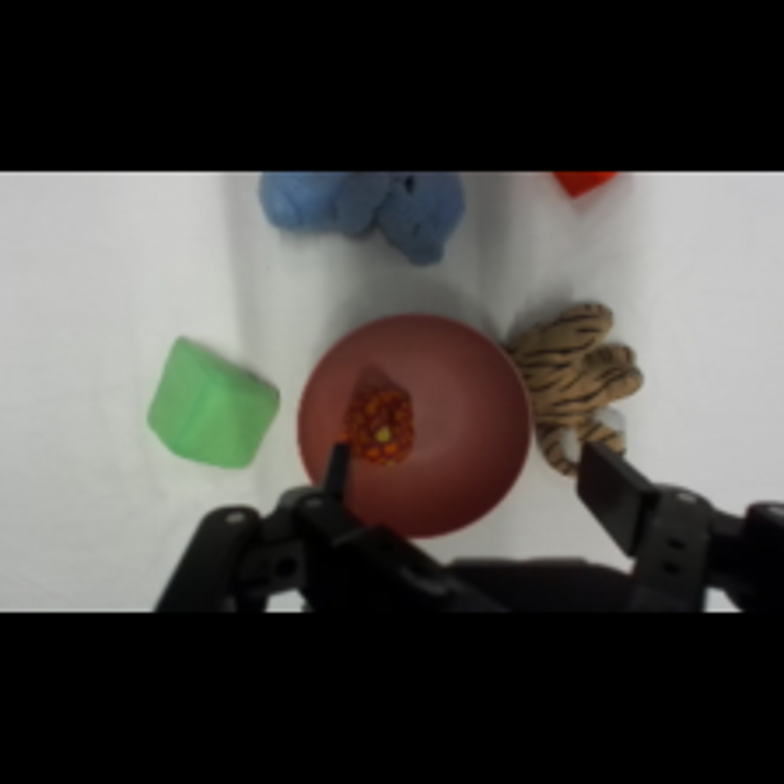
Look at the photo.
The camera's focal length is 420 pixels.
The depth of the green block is 0.327 metres.
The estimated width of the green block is 0.095 metres.
